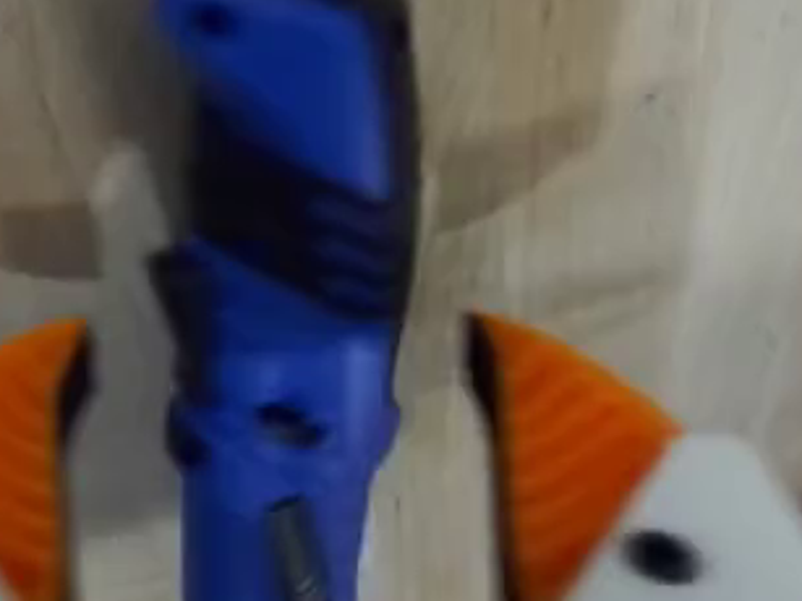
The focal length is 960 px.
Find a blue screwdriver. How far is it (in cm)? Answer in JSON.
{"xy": [280, 79], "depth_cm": 17.6}
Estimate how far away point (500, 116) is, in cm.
21.4
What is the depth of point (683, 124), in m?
0.223
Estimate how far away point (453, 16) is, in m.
0.196
